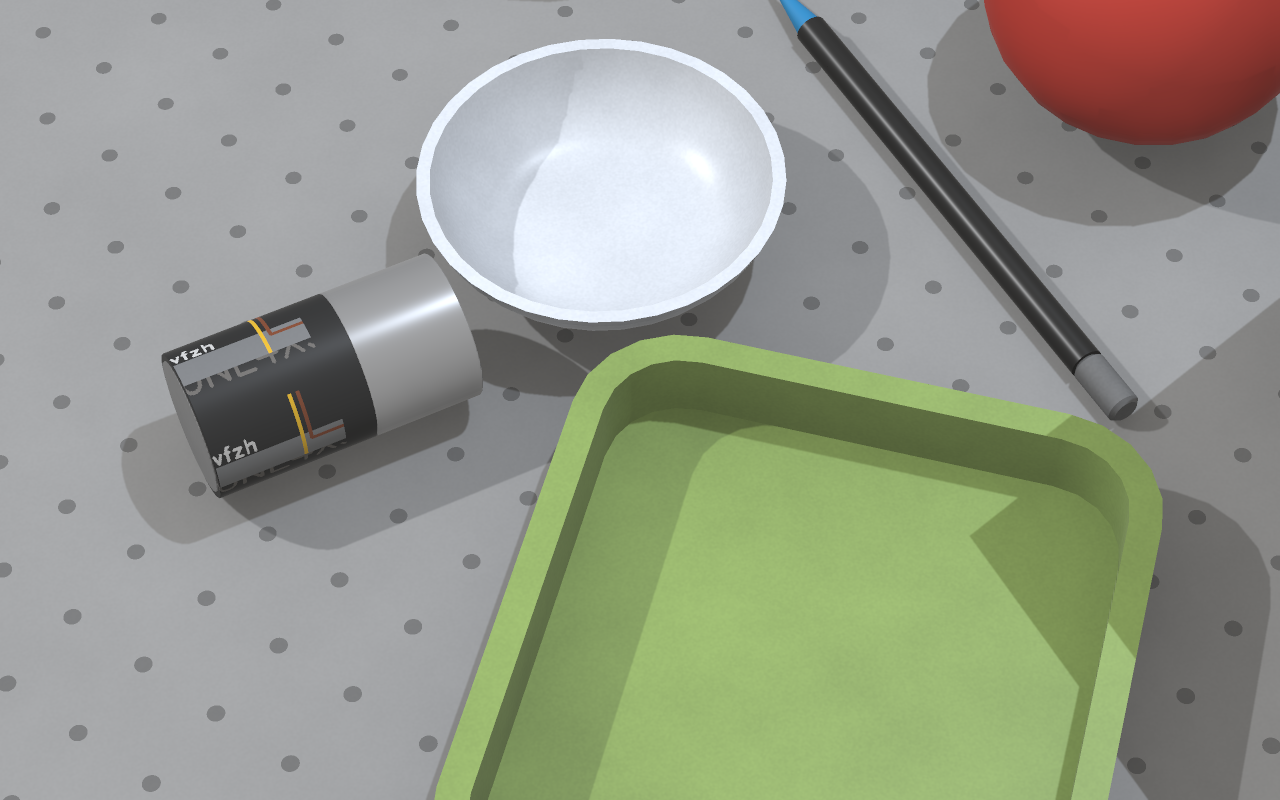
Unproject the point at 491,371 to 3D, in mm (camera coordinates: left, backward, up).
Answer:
(33, -638, 6)

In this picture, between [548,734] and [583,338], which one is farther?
[583,338]

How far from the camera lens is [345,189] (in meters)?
0.670

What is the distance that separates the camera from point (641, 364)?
614 millimetres

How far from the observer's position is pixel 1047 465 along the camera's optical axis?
610mm

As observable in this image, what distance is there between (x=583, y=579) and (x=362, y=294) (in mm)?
77

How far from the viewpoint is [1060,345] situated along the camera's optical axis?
2.079 feet

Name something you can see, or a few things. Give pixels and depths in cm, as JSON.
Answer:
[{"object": "battery", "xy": [323, 374], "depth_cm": 60.1}]

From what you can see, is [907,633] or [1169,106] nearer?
[907,633]

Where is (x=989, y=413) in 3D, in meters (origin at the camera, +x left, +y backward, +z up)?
(-0.073, -0.605, -0.003)

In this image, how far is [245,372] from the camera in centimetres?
59.8

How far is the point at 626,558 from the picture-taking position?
60.6cm

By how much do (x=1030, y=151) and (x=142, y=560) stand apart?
8.92 inches

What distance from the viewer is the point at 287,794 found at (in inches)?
22.73

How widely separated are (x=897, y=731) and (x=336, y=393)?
0.136 meters

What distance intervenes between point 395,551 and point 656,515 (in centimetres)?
5.6

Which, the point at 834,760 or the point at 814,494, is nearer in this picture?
the point at 834,760

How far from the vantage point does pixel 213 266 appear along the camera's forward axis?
25.85 inches
